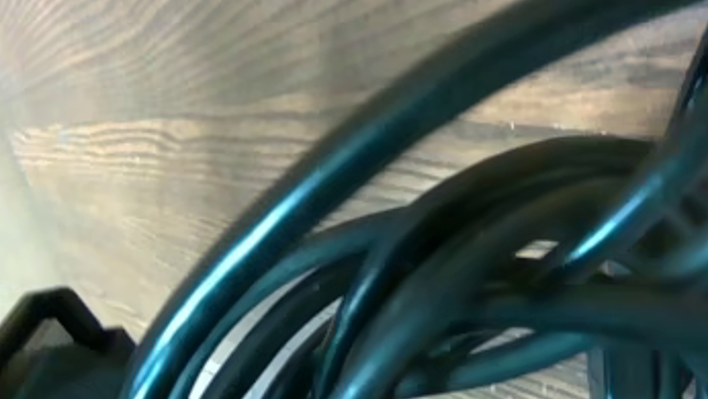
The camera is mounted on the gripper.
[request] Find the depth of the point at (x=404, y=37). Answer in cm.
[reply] 18.2 cm
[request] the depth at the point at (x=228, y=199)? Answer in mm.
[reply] 312 mm
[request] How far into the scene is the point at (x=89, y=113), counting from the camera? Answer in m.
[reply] 0.443 m
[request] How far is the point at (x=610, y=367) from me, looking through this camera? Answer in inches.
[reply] 4.3 in
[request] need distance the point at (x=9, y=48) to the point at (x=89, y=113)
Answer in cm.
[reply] 19.3 cm
